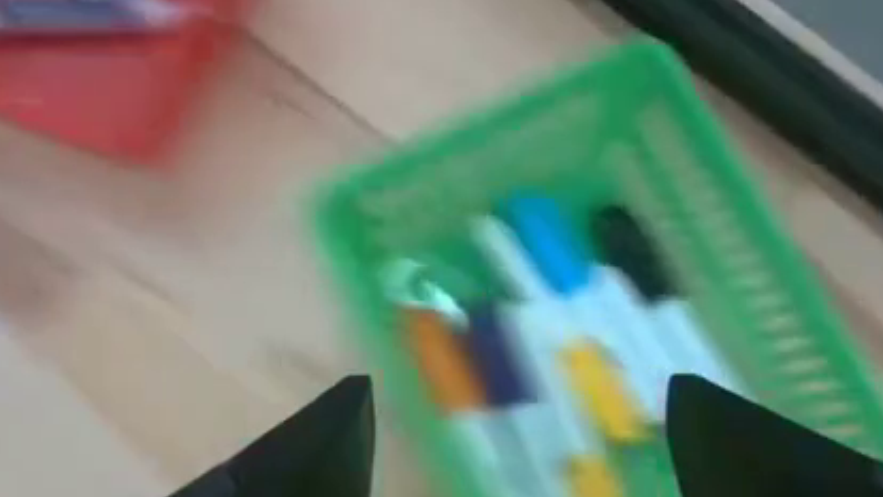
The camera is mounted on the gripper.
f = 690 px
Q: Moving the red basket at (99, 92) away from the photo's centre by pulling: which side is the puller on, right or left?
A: Left.
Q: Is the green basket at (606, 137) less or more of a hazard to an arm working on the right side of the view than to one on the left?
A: More.
